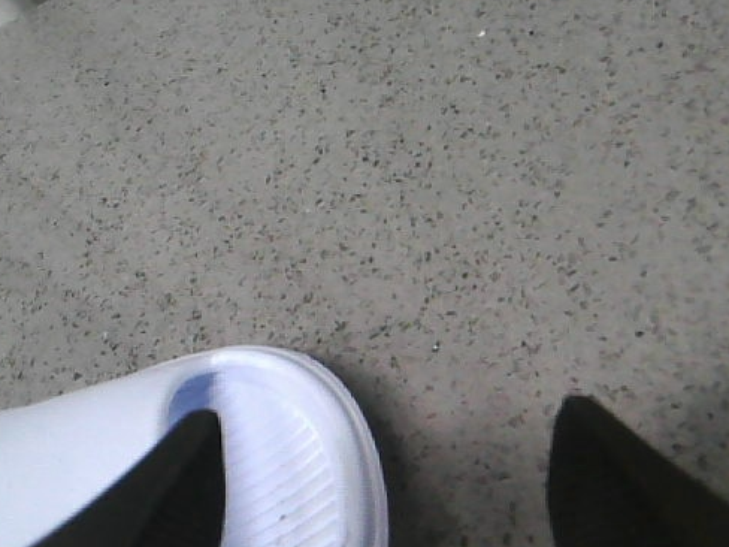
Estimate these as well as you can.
depth of pixel (50,212)
Reply in plain English.
Answer:
The camera is 33cm from pixel (50,212).
Estimate the camera's range to pixel (6,54). Reply in plain English.
Answer:
About 43cm from the camera.
I'm trying to figure out if pixel (102,248) or pixel (389,217) is closer to the camera. Which? Reply in plain English.
Answer:
Closer: pixel (389,217)
Distance from pixel (589,263) to pixel (50,212)? Reply in plain English.
Answer:
I'd say 24cm.
Is the distance from the camera to pixel (589,263) greater than the distance to pixel (38,96)? Return a boolean.
Answer:
False
How far from the camera would you say pixel (260,195) is? Reply in plain English.
Answer:
28cm, roughly.
